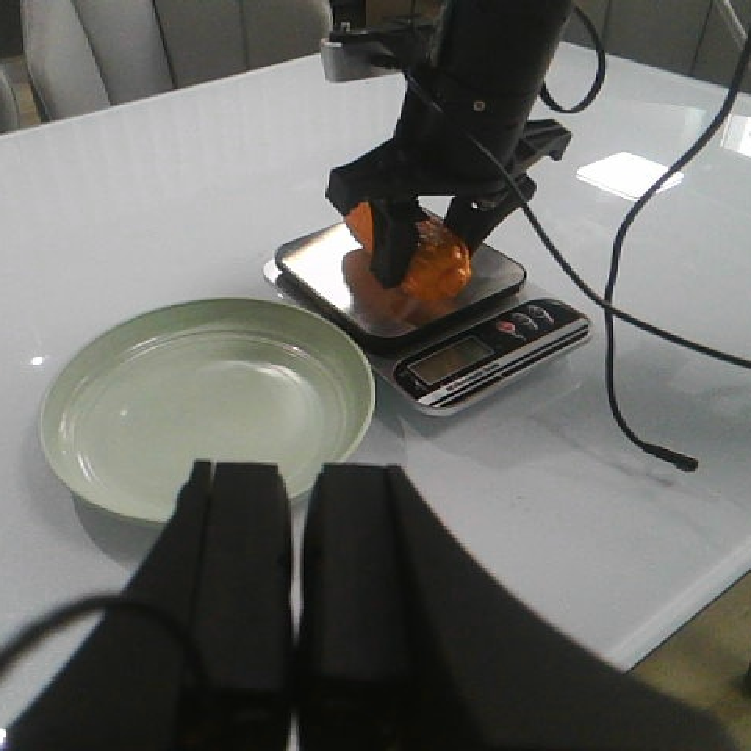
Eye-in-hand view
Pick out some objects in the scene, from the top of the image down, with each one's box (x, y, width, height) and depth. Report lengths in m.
gray chair: [22, 0, 308, 119]; 1.102 m
digital kitchen scale: [264, 224, 327, 191]; 0.481 m
green plate: [41, 299, 333, 224]; 0.470 m

